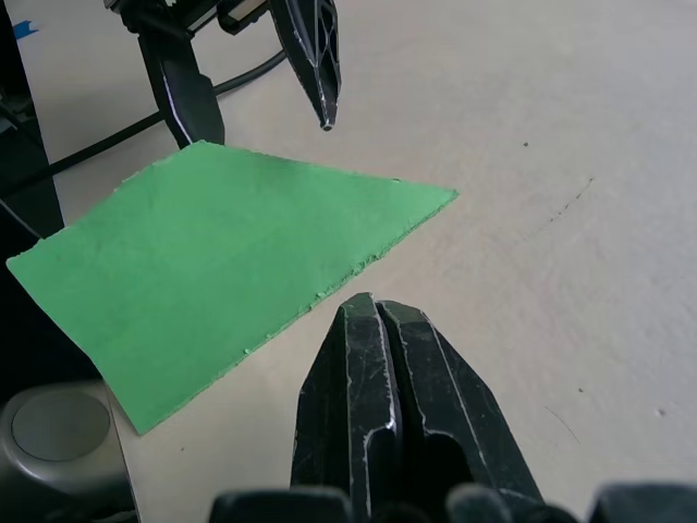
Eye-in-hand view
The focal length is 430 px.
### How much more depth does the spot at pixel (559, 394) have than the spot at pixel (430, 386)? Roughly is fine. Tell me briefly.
About 0.06 m.

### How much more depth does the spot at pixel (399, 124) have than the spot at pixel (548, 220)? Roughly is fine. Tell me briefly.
About 0.05 m.

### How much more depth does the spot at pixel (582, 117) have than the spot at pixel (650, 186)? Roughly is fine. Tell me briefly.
About 0.03 m.

